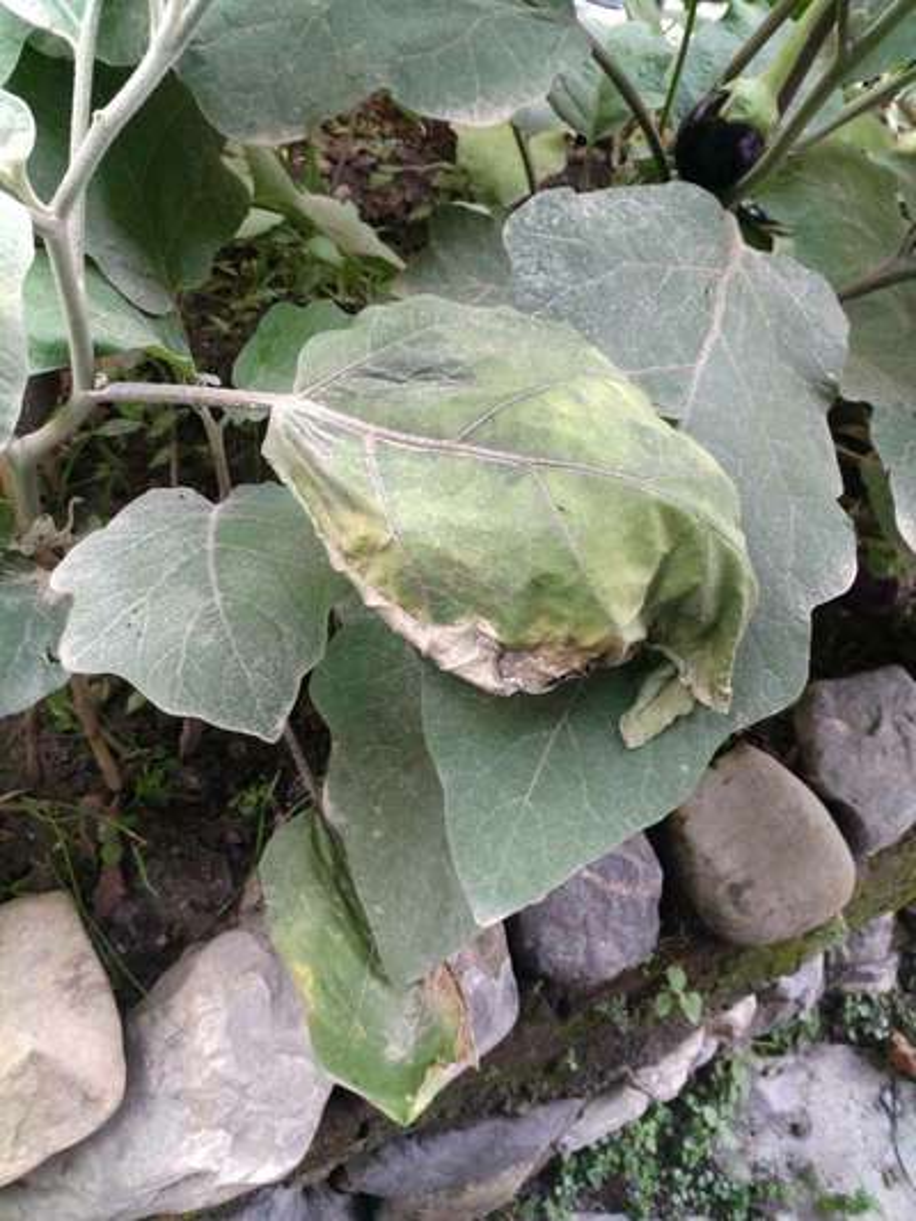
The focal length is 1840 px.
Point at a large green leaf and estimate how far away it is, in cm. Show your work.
Pixel: (713, 381)
Edges: (621, 193), (804, 679)
Size in pixels = √((804 − 621)² + (679 − 193)²) = 519 px
True size ≈ 24.4 cm
Distance = focal length × true size ÷ size in pixels = 1840 × 24.4 ÷ 519 = 86.5 cm
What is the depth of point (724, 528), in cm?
74.6
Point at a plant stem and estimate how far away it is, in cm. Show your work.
Pixel: (633, 104)
Edges: (587, 30), (669, 177)
Size in pixels = √((669 − 587)² + (177 − 30)²) = 168 px
True size ≈ 9.3 cm
Distance = focal length × true size ÷ size in pixels = 1840 × 9.3 ÷ 168 = 101.9 cm
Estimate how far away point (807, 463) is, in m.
0.84
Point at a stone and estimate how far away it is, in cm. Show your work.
Pixel: (461, 1167)
Edges: (349, 1190), (575, 1116)
Size in pixels = √((575 − 349)² + (1190 − 1116)²) = 238 px
True size ≈ 15.4 cm
Distance = focal length × true size ÷ size in pixels = 1840 × 15.4 ÷ 238 = 119.1 cm
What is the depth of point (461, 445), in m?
0.76
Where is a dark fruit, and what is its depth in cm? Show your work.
Pixel: (715, 147)
Edges: (708, 97), (722, 193)
Size in pixels = √((722 − 708)² + (193 − 97)²) = 97 px
True size ≈ 5.3 cm
Distance = focal length × true size ÷ size in pixels = 1840 × 5.3 ÷ 97 = 100.5 cm
